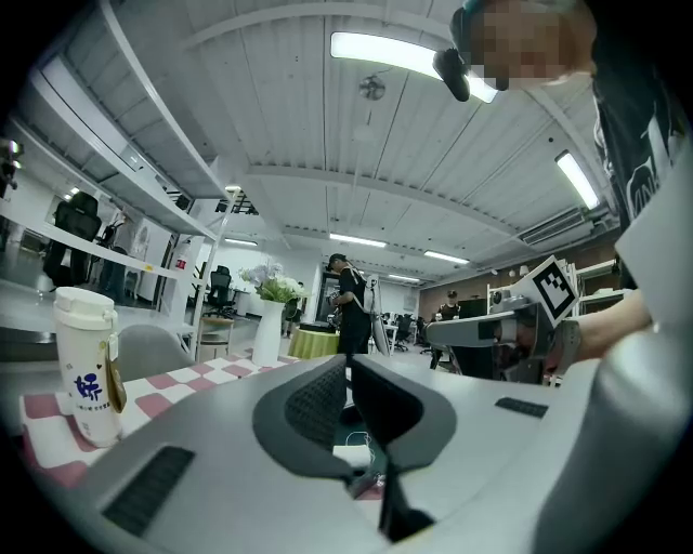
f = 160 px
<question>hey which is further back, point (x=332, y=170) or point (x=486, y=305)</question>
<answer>point (x=486, y=305)</answer>
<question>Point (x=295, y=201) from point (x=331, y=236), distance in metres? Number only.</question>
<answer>1.02</answer>
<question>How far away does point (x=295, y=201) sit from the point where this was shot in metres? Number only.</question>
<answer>3.01</answer>
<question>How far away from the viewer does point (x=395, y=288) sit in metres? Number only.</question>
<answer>4.70</answer>
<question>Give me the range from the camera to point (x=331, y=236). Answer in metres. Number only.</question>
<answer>3.33</answer>
